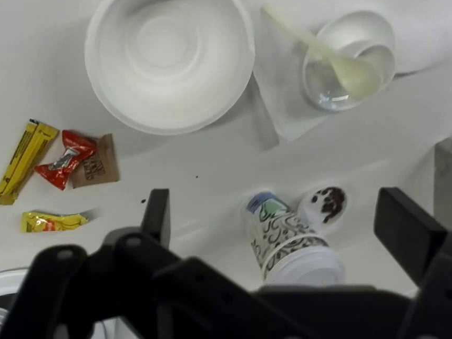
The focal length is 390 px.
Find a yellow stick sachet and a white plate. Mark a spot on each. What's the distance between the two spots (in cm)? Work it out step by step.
Yellow stick sachet: at (23, 163), depth ≈ 40.4 cm
White plate: at (168, 50), depth ≈ 39.6 cm
Gap across the image ≈ 19.2 cm
Depth gap = 40.4 - 39.6 = 0.8 cm
Total distance = √(gap across the image² + depth gap²) = √(19.2² + 0.8²) = 19.2 cm
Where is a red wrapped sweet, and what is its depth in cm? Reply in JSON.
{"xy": [68, 160], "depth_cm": 41.5}
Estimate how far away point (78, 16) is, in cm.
35.8
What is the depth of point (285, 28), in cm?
40.6
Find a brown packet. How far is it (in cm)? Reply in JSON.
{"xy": [98, 163], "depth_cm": 43.3}
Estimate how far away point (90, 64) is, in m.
0.328
